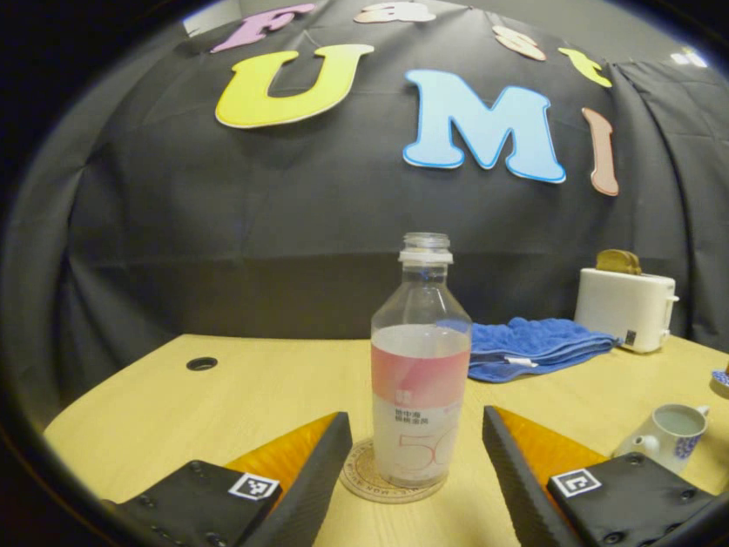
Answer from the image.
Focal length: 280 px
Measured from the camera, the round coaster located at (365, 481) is 17.3 cm away.
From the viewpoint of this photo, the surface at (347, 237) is 55.5 cm away.
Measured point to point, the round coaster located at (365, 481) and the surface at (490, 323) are 50.9 cm apart.
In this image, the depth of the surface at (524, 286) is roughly 57.3 cm.
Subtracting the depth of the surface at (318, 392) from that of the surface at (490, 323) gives 22.6 cm.
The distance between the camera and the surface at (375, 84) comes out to 51.2 cm.
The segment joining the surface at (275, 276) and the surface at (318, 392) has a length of 28.8 cm.
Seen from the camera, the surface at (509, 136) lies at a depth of 51.8 cm.
